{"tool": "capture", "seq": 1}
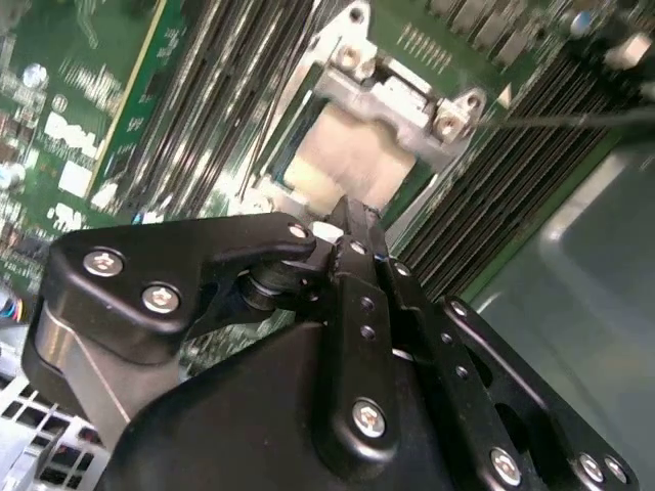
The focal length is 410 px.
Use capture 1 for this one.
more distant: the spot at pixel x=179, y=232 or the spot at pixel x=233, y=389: the spot at pixel x=179, y=232
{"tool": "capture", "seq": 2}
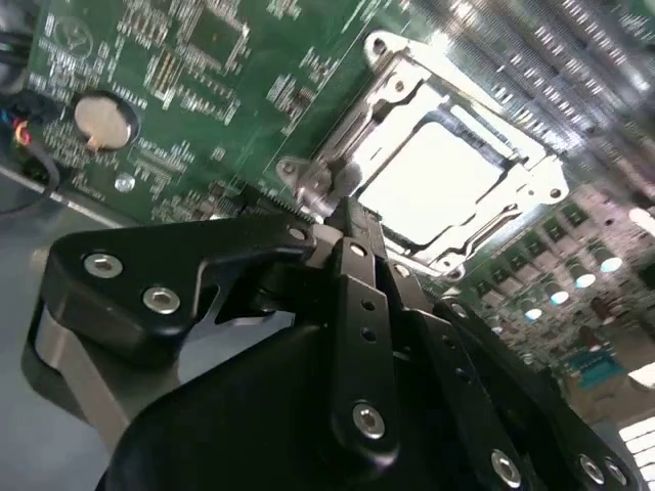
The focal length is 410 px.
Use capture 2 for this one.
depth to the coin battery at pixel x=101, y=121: 14.9 centimetres
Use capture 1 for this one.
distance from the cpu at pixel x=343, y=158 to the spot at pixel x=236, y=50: 5.7 centimetres
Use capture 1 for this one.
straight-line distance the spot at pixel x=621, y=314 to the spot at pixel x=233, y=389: 13.7 centimetres
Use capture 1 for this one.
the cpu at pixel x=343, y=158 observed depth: 16.4 centimetres
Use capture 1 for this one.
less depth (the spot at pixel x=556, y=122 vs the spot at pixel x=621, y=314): the spot at pixel x=621, y=314
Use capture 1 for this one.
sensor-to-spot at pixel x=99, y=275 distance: 6.6 centimetres
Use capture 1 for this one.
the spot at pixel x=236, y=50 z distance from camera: 15.1 centimetres
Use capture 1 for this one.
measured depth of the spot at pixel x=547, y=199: 18.1 centimetres
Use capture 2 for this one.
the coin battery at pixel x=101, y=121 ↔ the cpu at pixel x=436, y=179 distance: 12.9 centimetres
